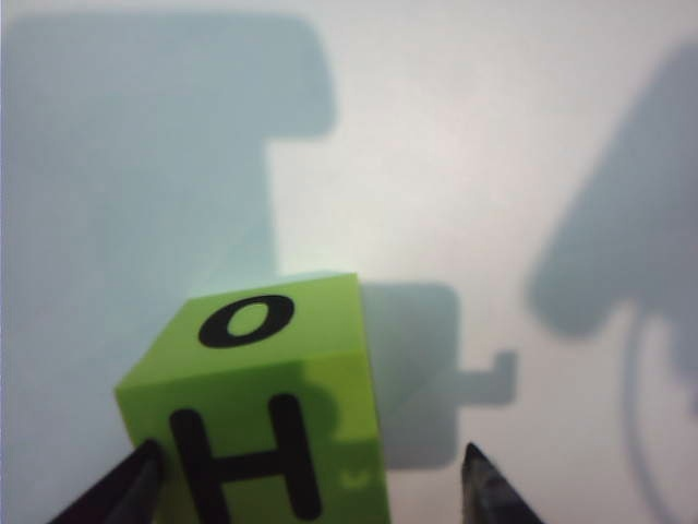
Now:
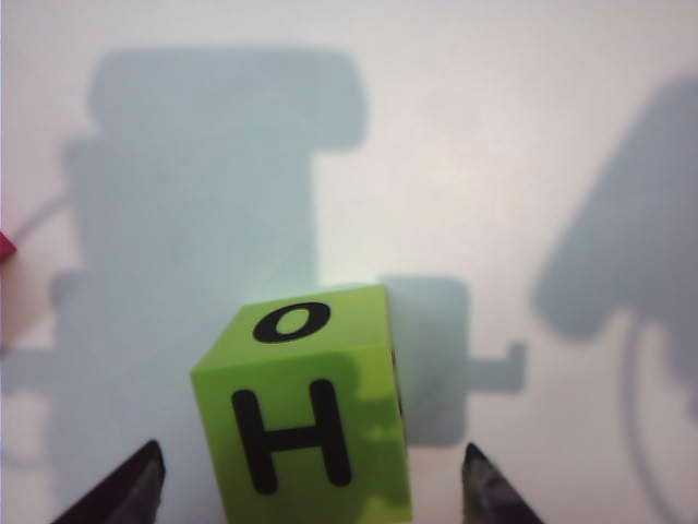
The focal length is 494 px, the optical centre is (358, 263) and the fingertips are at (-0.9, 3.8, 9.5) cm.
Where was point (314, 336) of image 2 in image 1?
[274, 339]
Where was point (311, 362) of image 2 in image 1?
[270, 373]
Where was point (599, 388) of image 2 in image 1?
[595, 390]
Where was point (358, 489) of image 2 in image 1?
out of view
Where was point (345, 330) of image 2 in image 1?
[311, 331]
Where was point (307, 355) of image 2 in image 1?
[264, 364]
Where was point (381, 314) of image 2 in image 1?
[354, 311]
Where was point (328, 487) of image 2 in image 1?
out of view
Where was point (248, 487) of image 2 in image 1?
out of view
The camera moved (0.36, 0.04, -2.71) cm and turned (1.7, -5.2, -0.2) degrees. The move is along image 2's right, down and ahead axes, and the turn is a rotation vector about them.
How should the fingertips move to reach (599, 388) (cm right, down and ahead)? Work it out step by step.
In image 1: (595, 390)
Lens distortion: small
Without the rotation = (595, 390) rotated by (-1.7, 5.2, 0.2) degrees = (655, 414)
Disparity in x = 655 - 599 = 56 px
Pixels from centre = 655 - 358 = 297 px
Depth = (focal length · move right - pixels from centre · move ahead) / disparity = (494 · 0.36 - 297 · (-2.71)) / 56 = (177.84 - (-804.87)) / 56 = 982.71 / 56 = 17.5 cm
Right of the camera = (x - centre x) · depth / focal length = (599 - 358) · 17.5 / 494 = 8.5 cm
Down from the camera = (y - centre y) · depth / focal length = (388 - 263) · 17.5 / 494 = 4.4 cm
From the fingertips = (right, down, depth) - fingertips = (8.5, 4.4, 17.5) - (-0.9, 3.8, 9.5) = (9.4, 0.6, 8.0) cm
Between the fingers? no
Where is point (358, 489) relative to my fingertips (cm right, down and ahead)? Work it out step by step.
In image 1: out of view, so can't triangulate
Depth ≈ 12.5 cm
Right of the camera = (x - centre x) · depth / focal length = (358 - 358) · 12.5 / 494 = 0.0 cm
Down from the camera = (y - centre y) · depth / focal length = (489 - 263) · 12.5 / 494 = 5.7 cm
From the fingertips = (right, down, depth) - fingertips = (0.0, 5.7, 12.5) - (-0.9, 3.8, 9.5) = (0.9, 1.9, 3.0) cm
Between the fingers? no
